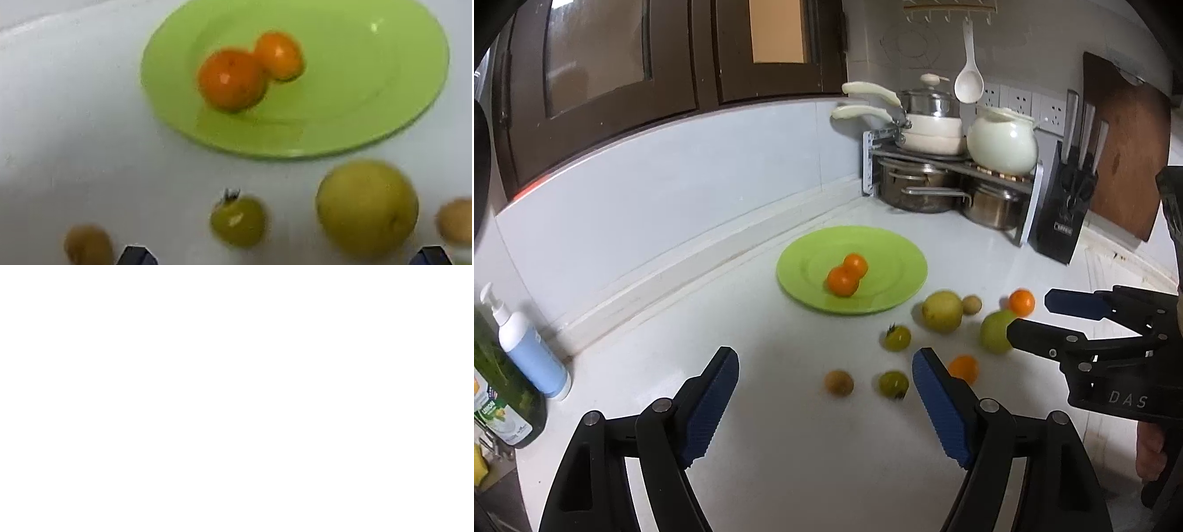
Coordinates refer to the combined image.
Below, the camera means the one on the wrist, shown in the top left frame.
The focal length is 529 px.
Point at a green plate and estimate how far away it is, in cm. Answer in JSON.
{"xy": [388, 116], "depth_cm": 32.4}
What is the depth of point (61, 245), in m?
0.285
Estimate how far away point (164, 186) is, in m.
0.316
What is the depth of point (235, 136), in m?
0.322
